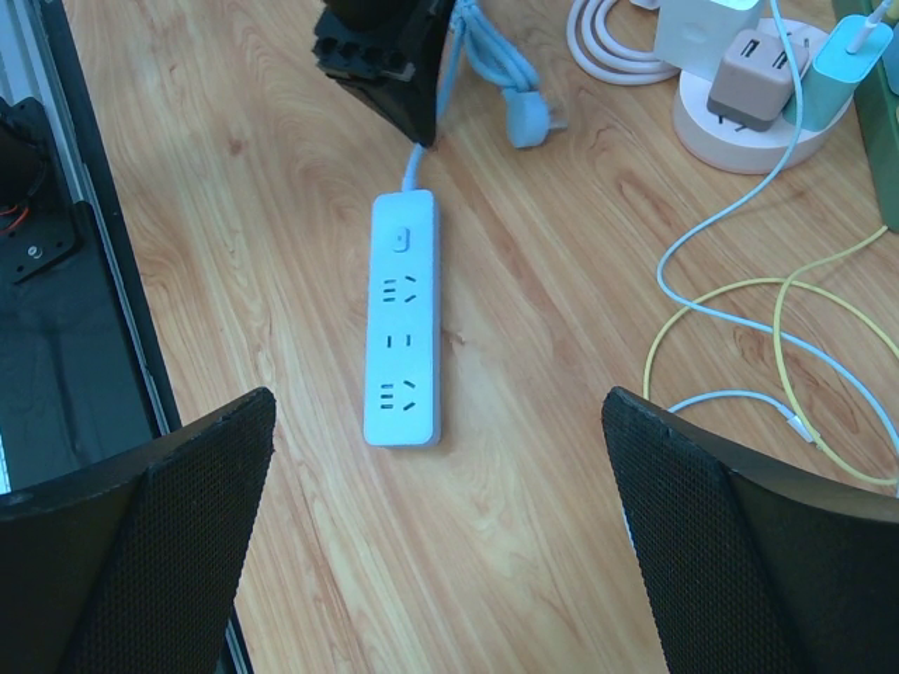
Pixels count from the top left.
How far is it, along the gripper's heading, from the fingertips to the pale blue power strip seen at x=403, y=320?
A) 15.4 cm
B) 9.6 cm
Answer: A)
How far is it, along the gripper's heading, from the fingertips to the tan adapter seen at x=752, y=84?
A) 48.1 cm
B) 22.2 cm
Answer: B)
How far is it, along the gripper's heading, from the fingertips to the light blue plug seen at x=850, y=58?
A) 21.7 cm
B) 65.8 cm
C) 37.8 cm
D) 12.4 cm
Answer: A)
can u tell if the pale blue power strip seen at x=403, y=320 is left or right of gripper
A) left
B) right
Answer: A)
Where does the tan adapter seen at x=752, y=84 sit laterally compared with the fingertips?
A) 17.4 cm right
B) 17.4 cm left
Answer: A)
